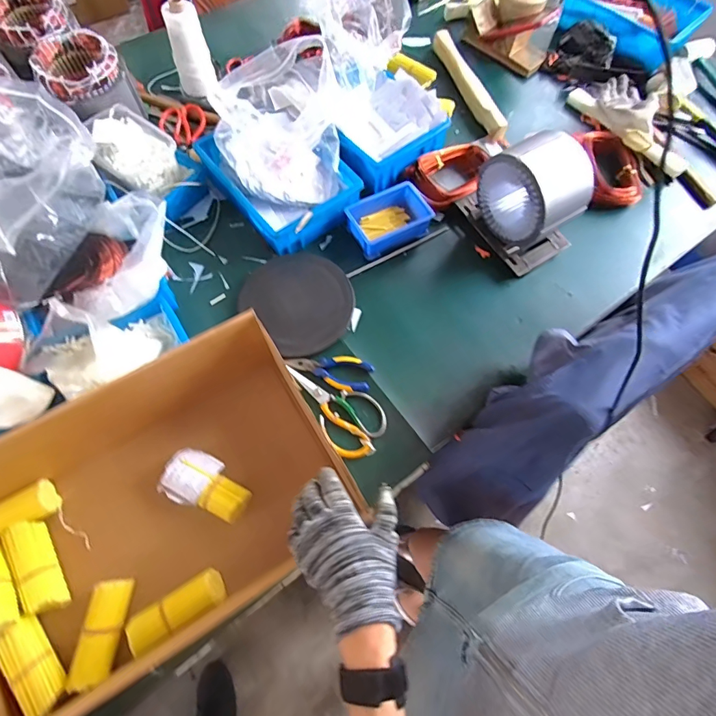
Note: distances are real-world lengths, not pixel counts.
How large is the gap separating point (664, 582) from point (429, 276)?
1315 millimetres

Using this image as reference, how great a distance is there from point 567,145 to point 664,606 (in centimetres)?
63.6

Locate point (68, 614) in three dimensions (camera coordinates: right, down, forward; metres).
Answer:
(-0.388, 0.344, 0.563)

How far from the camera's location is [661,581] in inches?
52.41

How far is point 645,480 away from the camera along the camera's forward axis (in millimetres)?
1444

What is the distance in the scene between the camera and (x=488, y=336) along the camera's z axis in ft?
2.509

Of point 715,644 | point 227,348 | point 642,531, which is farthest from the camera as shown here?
point 642,531

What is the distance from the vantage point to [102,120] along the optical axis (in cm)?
73.6

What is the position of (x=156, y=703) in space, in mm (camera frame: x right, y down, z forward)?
(-549, 942, 1147)

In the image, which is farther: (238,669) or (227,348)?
(238,669)

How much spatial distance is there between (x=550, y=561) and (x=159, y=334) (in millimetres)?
651

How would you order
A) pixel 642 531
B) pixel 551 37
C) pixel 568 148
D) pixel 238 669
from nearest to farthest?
pixel 568 148
pixel 551 37
pixel 238 669
pixel 642 531

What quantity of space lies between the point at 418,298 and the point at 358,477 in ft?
1.099

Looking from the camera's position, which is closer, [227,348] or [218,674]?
[227,348]

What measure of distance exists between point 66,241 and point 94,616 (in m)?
0.514

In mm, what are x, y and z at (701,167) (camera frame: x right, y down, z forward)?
(803, -444, 983)

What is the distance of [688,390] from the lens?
160.8cm

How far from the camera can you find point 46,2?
2.615 feet

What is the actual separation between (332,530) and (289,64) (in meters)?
0.793

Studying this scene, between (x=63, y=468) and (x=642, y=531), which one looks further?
(x=642, y=531)

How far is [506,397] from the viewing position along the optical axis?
26.05 inches

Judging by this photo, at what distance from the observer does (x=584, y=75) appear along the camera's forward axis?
985 millimetres

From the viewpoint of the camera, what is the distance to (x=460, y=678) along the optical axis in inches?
18.48
